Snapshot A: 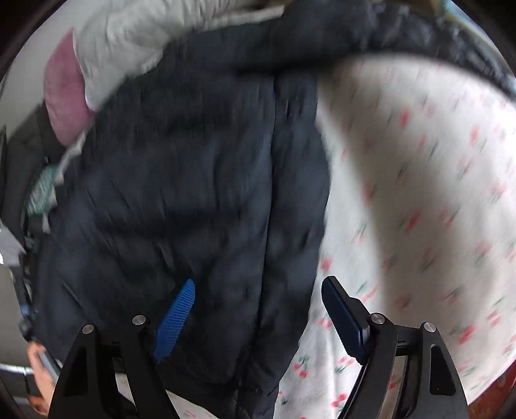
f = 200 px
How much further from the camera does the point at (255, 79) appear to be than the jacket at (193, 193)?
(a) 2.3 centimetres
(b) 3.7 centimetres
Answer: (a) 2.3 centimetres
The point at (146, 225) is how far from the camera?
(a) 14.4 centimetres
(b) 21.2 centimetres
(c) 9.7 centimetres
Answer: (a) 14.4 centimetres
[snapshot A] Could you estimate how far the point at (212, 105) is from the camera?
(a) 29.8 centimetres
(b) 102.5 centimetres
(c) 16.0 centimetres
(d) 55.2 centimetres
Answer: (c) 16.0 centimetres
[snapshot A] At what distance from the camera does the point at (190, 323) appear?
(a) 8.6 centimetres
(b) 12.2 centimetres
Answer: (b) 12.2 centimetres
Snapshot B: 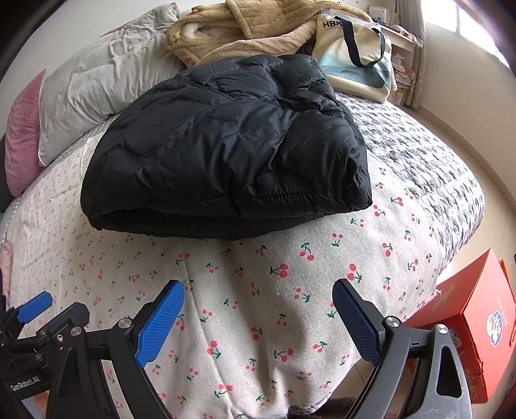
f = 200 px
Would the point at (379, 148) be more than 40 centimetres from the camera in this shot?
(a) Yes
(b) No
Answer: (b) No
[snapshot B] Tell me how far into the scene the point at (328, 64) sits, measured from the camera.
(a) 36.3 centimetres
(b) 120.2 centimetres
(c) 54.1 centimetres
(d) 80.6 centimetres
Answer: (a) 36.3 centimetres
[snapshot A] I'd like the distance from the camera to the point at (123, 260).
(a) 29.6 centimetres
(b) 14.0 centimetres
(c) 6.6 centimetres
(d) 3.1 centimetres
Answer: (b) 14.0 centimetres
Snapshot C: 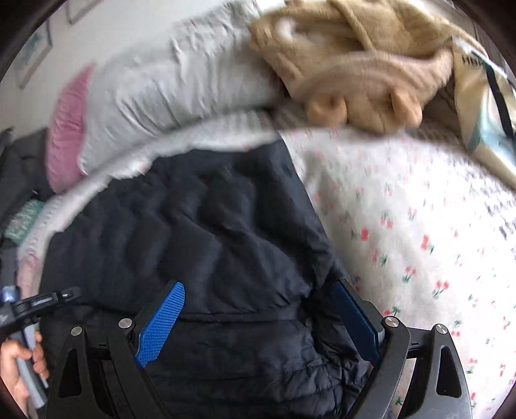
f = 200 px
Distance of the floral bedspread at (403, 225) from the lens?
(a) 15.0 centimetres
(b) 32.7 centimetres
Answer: (a) 15.0 centimetres
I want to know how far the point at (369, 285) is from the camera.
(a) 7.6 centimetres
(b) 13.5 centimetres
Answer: (b) 13.5 centimetres
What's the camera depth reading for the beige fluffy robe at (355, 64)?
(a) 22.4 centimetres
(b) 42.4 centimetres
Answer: (a) 22.4 centimetres
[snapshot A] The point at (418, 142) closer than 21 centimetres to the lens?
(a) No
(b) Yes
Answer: (b) Yes
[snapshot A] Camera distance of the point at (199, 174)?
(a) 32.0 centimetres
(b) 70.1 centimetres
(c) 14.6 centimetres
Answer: (c) 14.6 centimetres
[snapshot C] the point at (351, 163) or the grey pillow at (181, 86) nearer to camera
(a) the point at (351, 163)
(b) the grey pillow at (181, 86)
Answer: (a) the point at (351, 163)
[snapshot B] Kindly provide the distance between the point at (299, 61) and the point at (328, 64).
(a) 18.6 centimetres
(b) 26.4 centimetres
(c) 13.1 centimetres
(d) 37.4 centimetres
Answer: (b) 26.4 centimetres
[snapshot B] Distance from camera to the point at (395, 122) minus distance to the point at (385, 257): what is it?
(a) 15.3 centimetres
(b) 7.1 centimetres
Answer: (a) 15.3 centimetres
